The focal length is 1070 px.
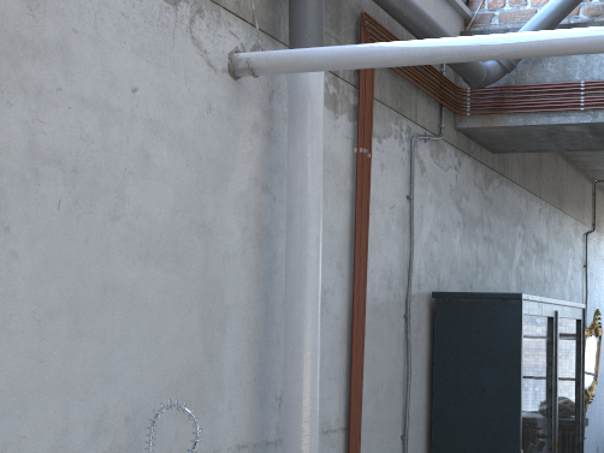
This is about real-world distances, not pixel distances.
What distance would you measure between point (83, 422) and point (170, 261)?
0.71 m

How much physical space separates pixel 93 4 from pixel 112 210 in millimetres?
659

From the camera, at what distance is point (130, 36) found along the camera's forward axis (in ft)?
11.8

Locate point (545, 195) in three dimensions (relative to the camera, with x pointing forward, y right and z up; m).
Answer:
(10.07, 2.32, 0.30)

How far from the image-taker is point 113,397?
3.50 metres

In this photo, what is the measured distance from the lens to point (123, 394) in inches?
140

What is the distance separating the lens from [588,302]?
12.4 metres

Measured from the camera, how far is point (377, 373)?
18.9 ft

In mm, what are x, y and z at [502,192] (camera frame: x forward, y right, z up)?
(8455, 1601, 269)

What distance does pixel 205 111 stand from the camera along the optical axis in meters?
4.07

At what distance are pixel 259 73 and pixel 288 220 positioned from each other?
604 mm

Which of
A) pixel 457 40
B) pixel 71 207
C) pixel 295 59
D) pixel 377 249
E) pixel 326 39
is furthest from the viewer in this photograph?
pixel 377 249

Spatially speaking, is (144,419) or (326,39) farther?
(326,39)

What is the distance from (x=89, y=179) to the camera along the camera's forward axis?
3.39m

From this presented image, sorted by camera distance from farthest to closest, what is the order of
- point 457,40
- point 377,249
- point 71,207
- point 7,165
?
point 377,249 > point 457,40 > point 71,207 > point 7,165

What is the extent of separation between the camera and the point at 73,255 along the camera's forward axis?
3.31m

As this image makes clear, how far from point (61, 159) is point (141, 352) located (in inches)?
30.0

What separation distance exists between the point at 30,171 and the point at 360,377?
2707 millimetres

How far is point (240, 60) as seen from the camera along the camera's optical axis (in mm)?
4240

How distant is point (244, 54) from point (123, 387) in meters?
1.44

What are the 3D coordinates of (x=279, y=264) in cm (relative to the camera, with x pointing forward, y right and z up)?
(466, -10, -17)

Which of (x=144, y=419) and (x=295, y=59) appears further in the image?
(x=295, y=59)

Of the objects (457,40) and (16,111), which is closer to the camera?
(16,111)
